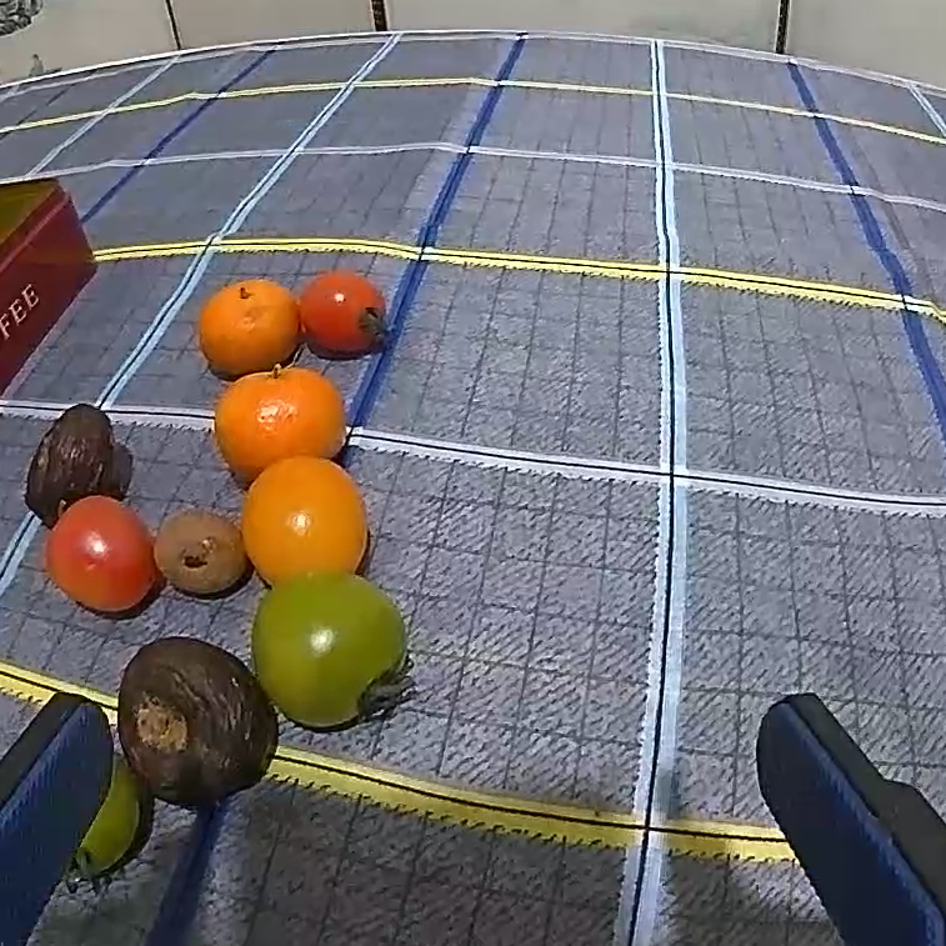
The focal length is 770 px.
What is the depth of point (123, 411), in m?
0.275
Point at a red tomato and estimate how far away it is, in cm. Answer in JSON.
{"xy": [101, 566], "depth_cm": 19.9}
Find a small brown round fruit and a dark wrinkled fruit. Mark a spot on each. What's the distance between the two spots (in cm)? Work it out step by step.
Small brown round fruit: at (199, 550), depth ≈ 20.2 cm
Dark wrinkled fruit: at (199, 724), depth ≈ 16.5 cm
Offset in the image plane ≈ 3.8 cm
Depth offset = 20.2 - 16.5 = 3.7 cm
Total distance = sqrt(offset in the image plane^2 + depth offset^2) = sqrt(3.8^2 + 3.7^2) = 5.3 cm
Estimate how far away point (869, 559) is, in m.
0.200
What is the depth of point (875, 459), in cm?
22.7
